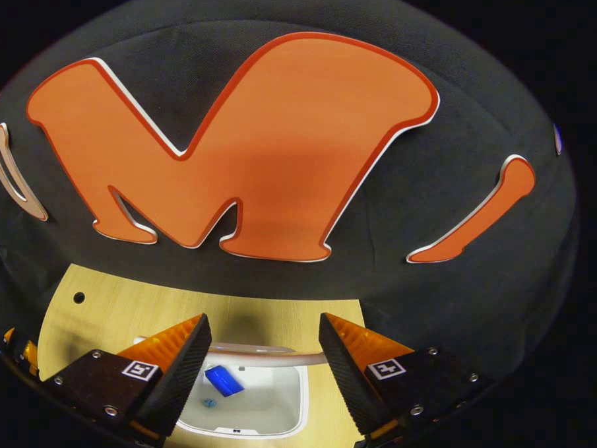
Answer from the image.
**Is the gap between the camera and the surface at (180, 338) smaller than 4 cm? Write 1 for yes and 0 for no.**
0

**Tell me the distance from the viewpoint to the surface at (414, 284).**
It's roughly 45.7 cm from the lens.

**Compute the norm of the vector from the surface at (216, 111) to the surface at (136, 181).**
Best guess: 10.9 cm.

